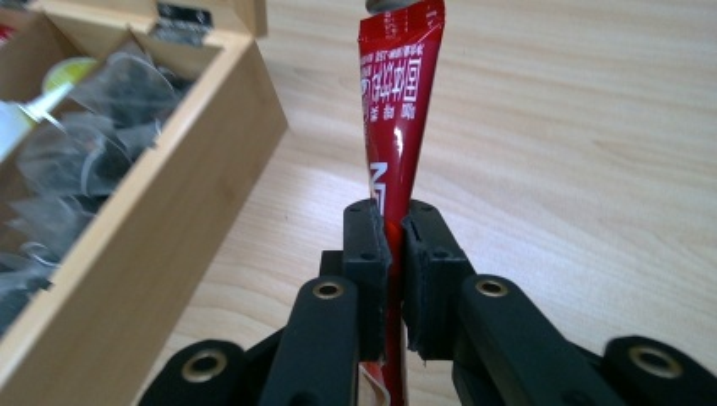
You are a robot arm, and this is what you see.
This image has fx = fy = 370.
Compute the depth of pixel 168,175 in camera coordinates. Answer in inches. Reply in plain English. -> In camera coordinates, pixel 168,175 has a depth of 6.7 inches.
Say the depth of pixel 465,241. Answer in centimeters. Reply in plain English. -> Seen from the camera, pixel 465,241 lies at a depth of 21.1 centimeters.
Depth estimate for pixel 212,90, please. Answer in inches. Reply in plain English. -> The camera sees pixel 212,90 at a depth of 7.2 inches.
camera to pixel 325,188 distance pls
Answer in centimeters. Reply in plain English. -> The distance from the camera to pixel 325,188 is 23.6 centimeters.
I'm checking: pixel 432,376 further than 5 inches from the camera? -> yes
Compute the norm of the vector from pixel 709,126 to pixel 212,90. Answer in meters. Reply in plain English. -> As the crow flies, pixel 709,126 to pixel 212,90 is 0.299 meters.
